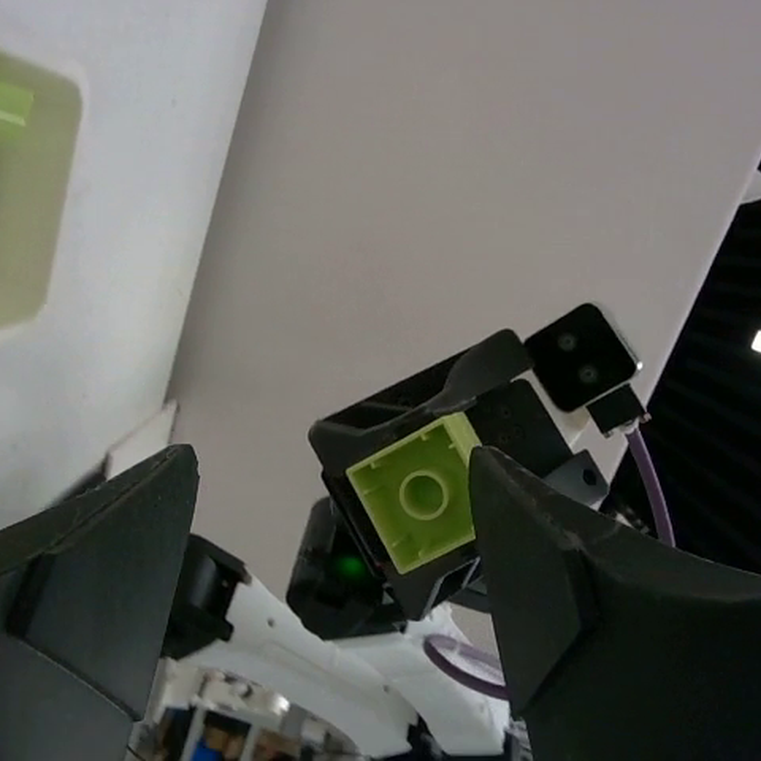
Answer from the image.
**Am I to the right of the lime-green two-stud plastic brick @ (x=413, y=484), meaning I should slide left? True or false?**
false

